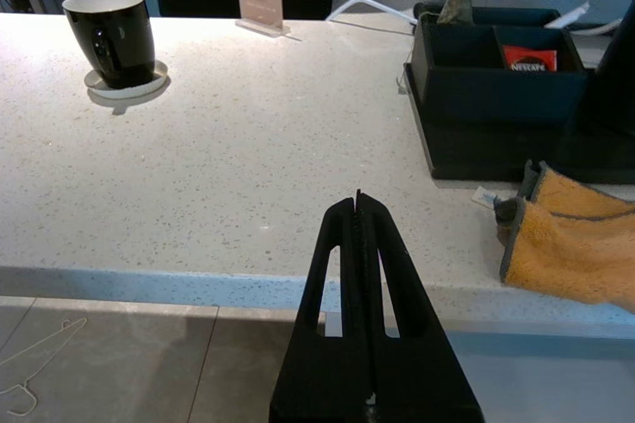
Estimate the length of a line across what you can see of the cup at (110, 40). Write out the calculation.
Physical size ~ 8.2 cm
Edges: (81, 46), (151, 33)
Size in pixels = sqrt((151 - 81)**2 + (46 - 33)**2) = 71 px
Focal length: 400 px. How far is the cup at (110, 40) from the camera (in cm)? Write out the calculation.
Distance = focal length * physical size / size in pixels = 400 * 8.2 / 71 = 46.2 cm
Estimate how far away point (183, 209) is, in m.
0.347
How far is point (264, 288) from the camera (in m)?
0.295
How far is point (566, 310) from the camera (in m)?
0.291
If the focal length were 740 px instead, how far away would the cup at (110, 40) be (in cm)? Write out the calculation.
Distance = focal length * physical size / size in pixels = 740 * 8.2 / 71 = 85.5 cm
